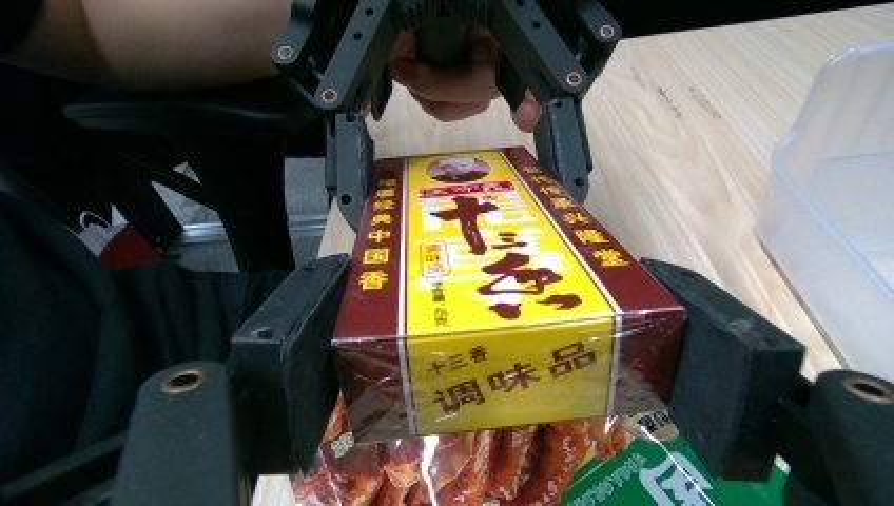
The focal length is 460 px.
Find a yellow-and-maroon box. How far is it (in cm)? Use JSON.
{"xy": [511, 325], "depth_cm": 7.2}
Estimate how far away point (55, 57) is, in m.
0.33
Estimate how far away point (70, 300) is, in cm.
24.8
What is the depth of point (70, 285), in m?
0.26
